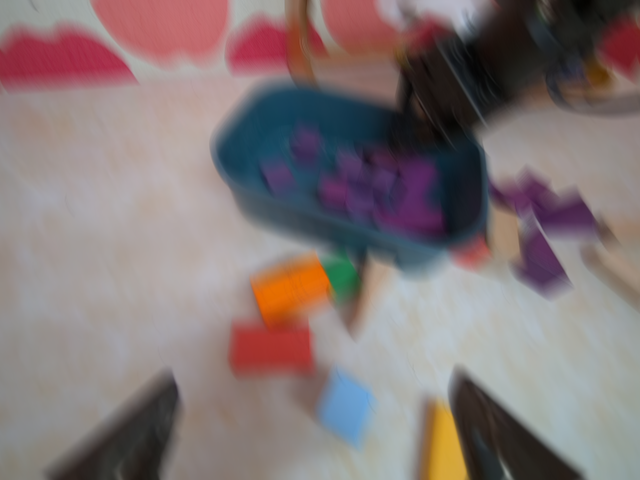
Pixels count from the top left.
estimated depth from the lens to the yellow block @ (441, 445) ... 17.9 centimeters.
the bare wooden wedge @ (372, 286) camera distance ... 21.8 centimeters.
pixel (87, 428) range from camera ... 17.8 centimeters.
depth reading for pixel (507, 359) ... 22.7 centimeters.
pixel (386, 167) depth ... 29.4 centimeters.
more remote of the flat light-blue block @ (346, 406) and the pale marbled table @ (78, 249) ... The pale marbled table.
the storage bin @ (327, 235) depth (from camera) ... 23.9 centimeters.
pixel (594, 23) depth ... 12.5 centimeters.
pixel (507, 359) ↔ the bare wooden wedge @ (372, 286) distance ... 12.7 centimeters.
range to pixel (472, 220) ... 23.2 centimeters.
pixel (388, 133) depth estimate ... 29.7 centimeters.
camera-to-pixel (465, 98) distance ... 17.5 centimeters.
